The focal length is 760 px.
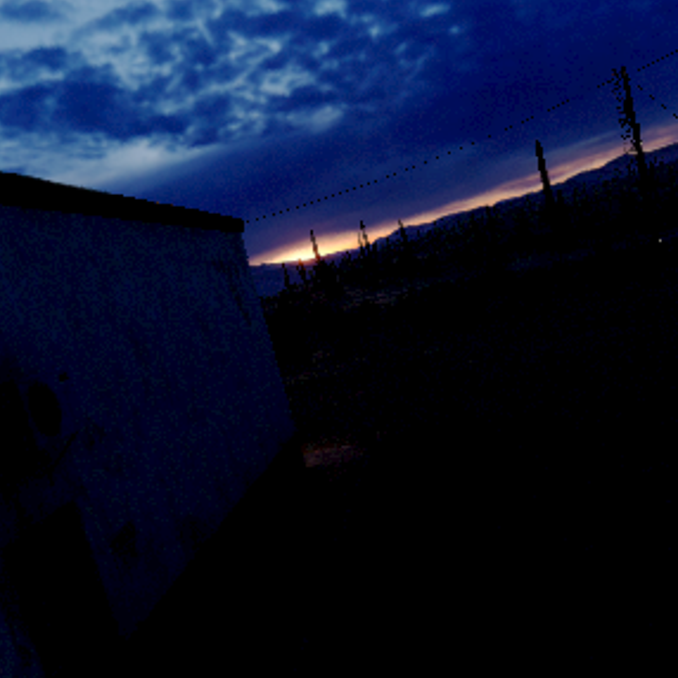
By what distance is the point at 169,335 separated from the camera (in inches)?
382

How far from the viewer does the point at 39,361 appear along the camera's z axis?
651cm

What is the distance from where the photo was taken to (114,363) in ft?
26.1

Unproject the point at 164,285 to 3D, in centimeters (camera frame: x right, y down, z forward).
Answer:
(-234, -65, 1002)

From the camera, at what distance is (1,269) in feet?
20.8

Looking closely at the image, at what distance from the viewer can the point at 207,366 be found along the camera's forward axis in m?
10.8

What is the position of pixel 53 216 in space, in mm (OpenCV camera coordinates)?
(-2836, -1160, 7514)

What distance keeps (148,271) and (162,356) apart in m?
1.12

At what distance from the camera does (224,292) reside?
41.5 feet

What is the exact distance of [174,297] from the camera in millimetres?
10253

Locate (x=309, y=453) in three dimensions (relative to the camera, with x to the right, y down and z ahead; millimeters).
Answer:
(-729, 2581, 16441)

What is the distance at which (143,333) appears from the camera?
29.2 ft

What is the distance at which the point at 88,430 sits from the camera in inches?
276
